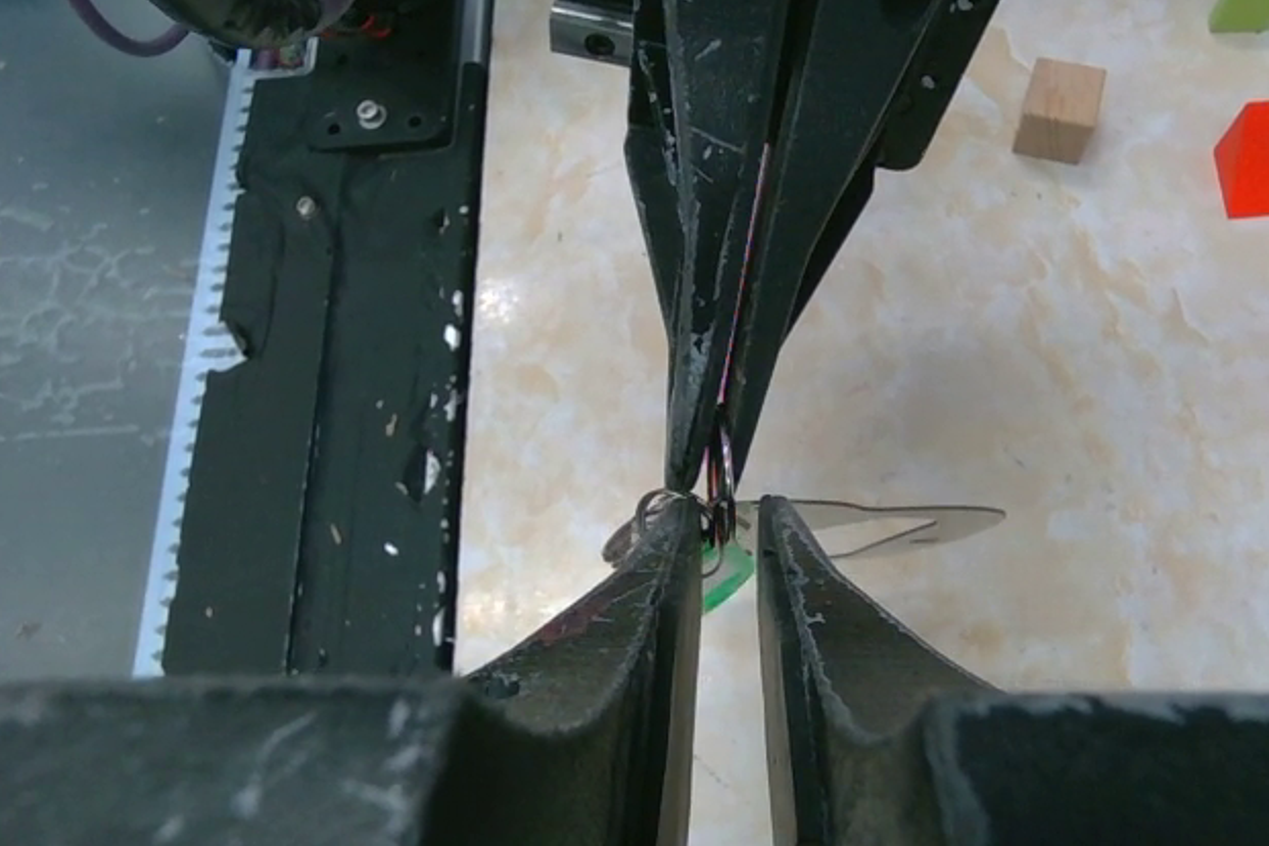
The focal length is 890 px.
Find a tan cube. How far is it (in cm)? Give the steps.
Position in the image: (1063, 97)
Edge pixels: (1049, 159), (1072, 63)
Size in the image = sqrt((1072 - 1049)**2 + (159 - 63)**2) = 99 px
True size ~ 4.0 cm
Distance from the camera = focal length * true size / size in the image = 890 * 4.0 / 99 = 36.0 cm
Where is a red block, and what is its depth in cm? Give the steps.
Position in the image: (1261, 142)
Edge pixels: (1243, 218), (1267, 101)
Size in the image = sqrt((1267 - 1243)**2 + (218 - 101)**2) = 119 px
True size ~ 4.8 cm
Distance from the camera = focal length * true size / size in the image = 890 * 4.8 / 119 = 35.9 cm
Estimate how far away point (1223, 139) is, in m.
0.383
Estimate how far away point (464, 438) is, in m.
0.382
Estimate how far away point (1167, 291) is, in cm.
37.4
